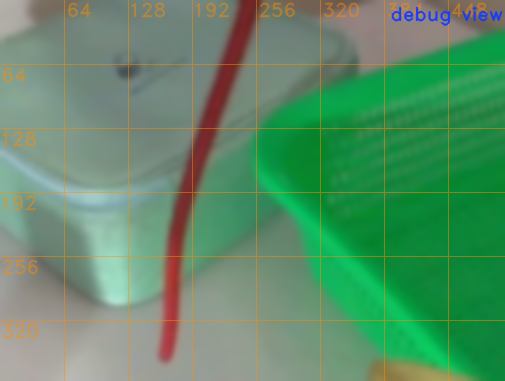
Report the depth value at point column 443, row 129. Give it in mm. I'd estimate 532 mm.
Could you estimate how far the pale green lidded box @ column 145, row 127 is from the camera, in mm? I'd estimate 478 mm.
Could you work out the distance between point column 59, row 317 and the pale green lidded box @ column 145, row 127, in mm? 129 mm
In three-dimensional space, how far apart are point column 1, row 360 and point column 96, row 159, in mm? About 131 mm, straight-line.
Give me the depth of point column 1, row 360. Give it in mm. Looks like 443 mm.
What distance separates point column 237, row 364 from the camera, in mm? About 446 mm from the camera.
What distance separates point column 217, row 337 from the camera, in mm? Estimated at 461 mm.
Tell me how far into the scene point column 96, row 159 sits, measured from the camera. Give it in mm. That's 451 mm.
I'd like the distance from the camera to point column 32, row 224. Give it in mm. 487 mm or so.
